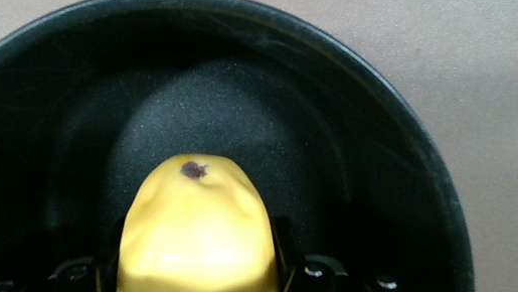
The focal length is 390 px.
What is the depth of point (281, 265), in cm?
12.3
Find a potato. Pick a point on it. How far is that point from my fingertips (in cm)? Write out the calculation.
Where the fingertips would meet: pixel (205, 234), depth ≈ 16.4 cm
Potato: pixel (196, 253), depth ≈ 10.1 cm
Ahead = object depth − fingertip depth = 10.1 − 16.4 = -6.3 cm
Right of the fingertips ≈ 0.2 cm
Down from the fingertips ≈ -1.8 cm
Straight-line distance = √(ahead² + right² + down²) = √((-6.3)² + 0.2² + (-1.8)²) = 6.6 cm
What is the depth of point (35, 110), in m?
0.161
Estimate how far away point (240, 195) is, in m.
0.118
